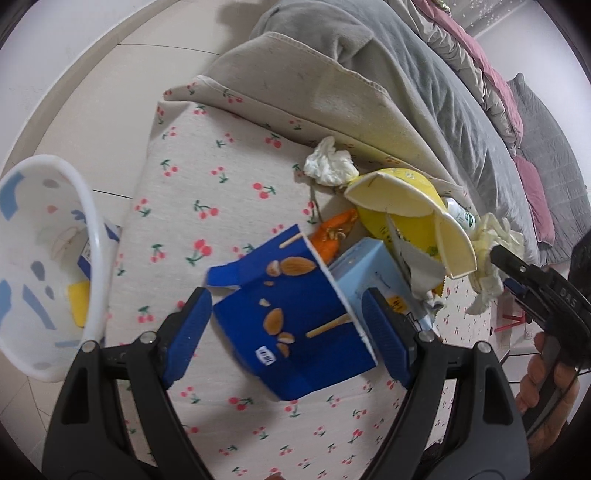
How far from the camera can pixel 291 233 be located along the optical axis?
0.422 feet

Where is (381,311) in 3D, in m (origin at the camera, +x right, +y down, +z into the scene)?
(0.041, 0.035, 0.089)

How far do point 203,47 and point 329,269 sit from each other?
85.9 cm

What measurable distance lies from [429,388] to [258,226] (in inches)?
5.41

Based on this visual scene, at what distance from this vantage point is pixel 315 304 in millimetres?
118

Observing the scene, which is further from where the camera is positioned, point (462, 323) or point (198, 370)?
point (462, 323)

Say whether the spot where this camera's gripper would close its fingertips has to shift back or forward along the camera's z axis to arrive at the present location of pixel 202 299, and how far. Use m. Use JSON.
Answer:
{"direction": "back", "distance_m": 0.030}

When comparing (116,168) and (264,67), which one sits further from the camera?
(116,168)

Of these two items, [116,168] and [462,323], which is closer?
[462,323]

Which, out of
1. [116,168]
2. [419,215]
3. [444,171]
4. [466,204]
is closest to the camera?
[419,215]

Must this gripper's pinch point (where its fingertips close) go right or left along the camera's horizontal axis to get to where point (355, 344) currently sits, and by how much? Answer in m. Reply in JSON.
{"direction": "right", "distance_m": 0.039}

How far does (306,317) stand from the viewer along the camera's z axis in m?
0.119

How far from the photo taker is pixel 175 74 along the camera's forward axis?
498 mm

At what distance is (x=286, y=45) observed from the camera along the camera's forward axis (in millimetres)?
114

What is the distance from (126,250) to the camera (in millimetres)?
115

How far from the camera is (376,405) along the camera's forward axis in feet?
0.520

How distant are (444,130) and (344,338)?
0.732 feet

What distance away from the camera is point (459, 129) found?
7.01 inches

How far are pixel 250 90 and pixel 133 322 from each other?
0.575 feet

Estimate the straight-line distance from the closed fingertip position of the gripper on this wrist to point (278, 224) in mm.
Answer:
53

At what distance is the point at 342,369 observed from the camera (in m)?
0.117

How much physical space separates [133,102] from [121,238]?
55.8cm

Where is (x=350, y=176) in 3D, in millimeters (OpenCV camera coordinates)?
(53, -47, 181)

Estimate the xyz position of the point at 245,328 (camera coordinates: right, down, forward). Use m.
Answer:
(-0.024, 0.056, 0.123)

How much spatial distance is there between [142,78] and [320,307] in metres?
0.742

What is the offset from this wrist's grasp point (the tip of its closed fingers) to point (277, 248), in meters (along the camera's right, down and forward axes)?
(-0.005, -0.026, -0.004)

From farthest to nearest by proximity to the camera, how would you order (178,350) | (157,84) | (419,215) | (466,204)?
(157,84) → (466,204) → (419,215) → (178,350)
